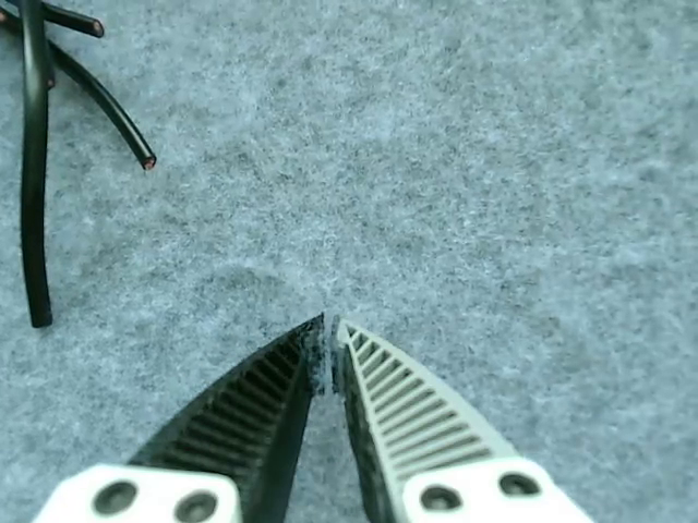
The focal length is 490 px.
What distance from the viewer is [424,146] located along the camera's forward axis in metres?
0.139

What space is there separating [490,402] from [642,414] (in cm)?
4.0

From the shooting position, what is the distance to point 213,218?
14.0 centimetres

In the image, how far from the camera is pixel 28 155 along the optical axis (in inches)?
4.83

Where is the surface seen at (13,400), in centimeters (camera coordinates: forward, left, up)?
(13.7, 9.3, -3.8)

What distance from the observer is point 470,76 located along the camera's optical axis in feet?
0.459

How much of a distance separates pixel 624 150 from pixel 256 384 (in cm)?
11.6

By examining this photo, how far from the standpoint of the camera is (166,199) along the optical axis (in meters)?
0.140

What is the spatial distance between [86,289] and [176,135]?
0.050 metres

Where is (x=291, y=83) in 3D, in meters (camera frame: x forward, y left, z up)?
(0.142, 0.016, 0.052)

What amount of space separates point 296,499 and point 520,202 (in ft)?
0.331

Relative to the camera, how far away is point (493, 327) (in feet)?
0.440

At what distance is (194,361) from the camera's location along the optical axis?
136 mm

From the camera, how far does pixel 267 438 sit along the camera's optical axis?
8.9 cm

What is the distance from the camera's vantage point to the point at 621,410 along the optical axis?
0.429ft

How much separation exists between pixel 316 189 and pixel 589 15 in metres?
0.092

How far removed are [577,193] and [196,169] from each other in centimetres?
10.7

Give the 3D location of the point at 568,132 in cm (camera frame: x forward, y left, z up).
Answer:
(13.8, -6.1, 3.6)
